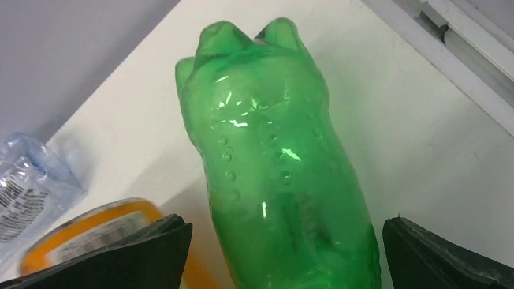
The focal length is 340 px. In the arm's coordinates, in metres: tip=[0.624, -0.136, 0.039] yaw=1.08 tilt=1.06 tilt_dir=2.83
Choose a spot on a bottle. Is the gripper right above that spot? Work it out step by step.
Bottle: pixel (286, 200)
Spot straight below the gripper: (285, 222)
Gap right in the picture ≈ 0.013 m
Gap up in the picture ≈ 0.005 m
Picture right, in the arm's axes = (cos(yaw), sin(yaw)) = (cos(1.08), sin(1.08)) = (0.471, 0.882)
Picture up, in the arm's axes = (-sin(yaw), cos(yaw)) = (-0.882, 0.471)
Move = gap right × picture right + gap up × picture up = 0.013 × (0.471, 0.882) + 0.005 × (-0.882, 0.471) = (0.002, 0.014) m
Target = tip + move = (0.624, -0.136) + (0.002, 0.014) = (0.626, -0.122) m
Length of the move = √(0.002² + 0.014²) = 0.014 m
Lined up (within 0.02 m)? 0.014 < 0.02, so yes
